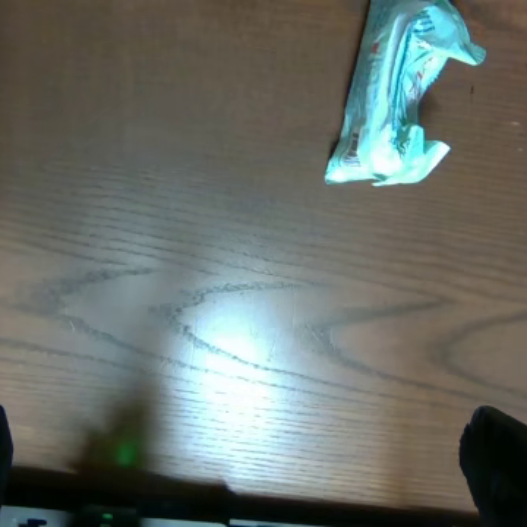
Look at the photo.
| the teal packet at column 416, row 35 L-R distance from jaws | Right 0.096 metres. |
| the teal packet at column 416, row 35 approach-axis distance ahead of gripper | 0.204 metres. |
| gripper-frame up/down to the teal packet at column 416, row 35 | Up 0.071 metres. |
